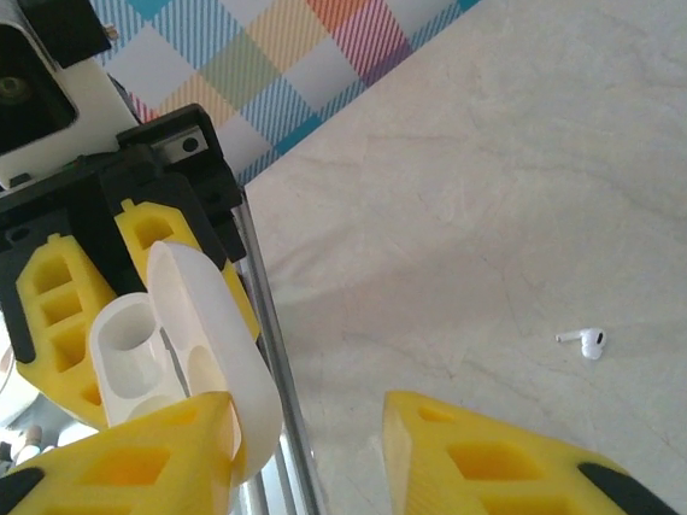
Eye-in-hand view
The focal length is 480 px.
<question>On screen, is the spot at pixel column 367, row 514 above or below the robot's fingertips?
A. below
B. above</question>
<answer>A</answer>
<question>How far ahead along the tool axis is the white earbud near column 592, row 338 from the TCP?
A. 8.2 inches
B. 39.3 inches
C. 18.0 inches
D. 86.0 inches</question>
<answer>A</answer>
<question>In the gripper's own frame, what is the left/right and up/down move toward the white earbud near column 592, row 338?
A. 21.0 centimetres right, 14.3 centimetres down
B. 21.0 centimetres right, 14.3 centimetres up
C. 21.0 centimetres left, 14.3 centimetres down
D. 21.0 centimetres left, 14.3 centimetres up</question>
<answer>A</answer>
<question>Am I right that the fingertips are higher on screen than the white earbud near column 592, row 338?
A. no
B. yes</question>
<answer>A</answer>
